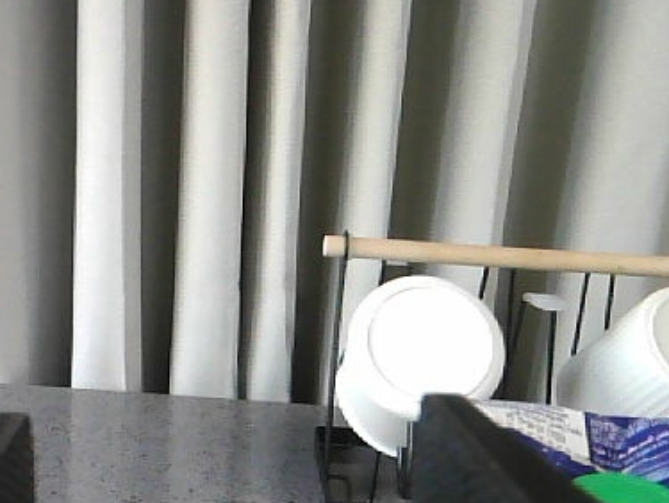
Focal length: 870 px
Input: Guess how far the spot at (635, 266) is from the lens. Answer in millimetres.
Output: Around 578 millimetres
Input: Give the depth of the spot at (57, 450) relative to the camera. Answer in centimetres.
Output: Around 62.1 centimetres
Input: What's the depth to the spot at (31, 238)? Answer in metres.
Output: Around 0.698 metres
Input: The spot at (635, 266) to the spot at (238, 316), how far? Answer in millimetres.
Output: Around 308 millimetres
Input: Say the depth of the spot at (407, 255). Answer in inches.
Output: Around 22.3 inches
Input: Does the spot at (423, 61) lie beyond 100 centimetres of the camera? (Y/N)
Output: N
